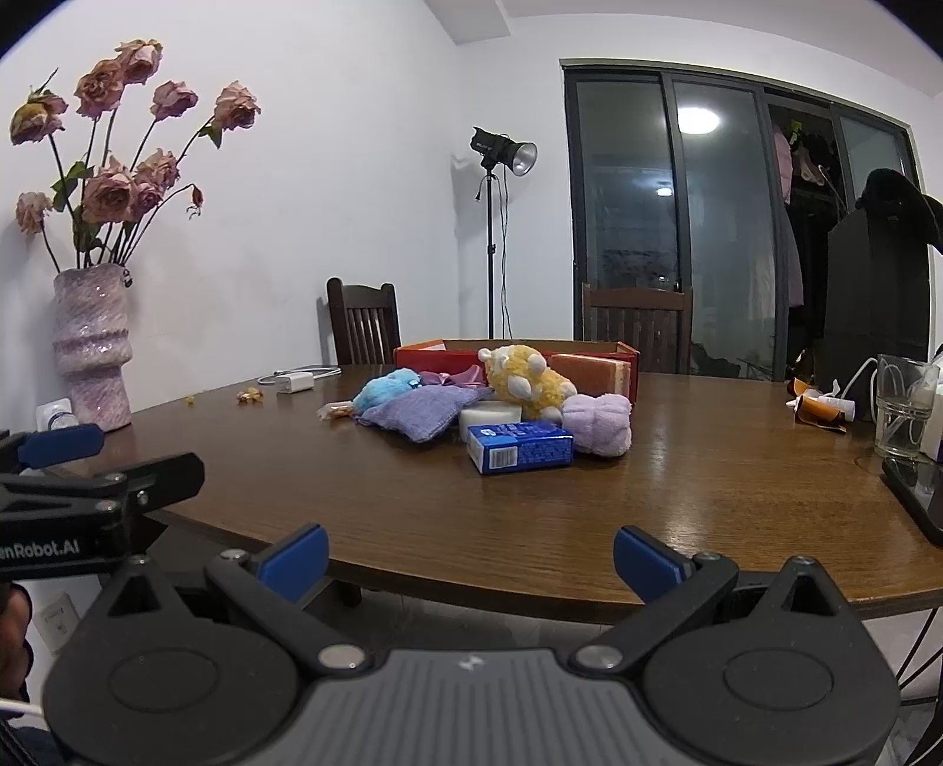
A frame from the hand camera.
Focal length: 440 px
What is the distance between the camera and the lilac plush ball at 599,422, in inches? 13.2 in
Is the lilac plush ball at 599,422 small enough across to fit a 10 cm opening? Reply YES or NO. YES
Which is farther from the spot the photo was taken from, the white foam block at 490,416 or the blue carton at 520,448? The white foam block
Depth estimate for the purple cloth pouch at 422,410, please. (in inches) 16.2 in
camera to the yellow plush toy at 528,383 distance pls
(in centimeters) 40.1 cm
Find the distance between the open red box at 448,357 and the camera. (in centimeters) 57.5 cm
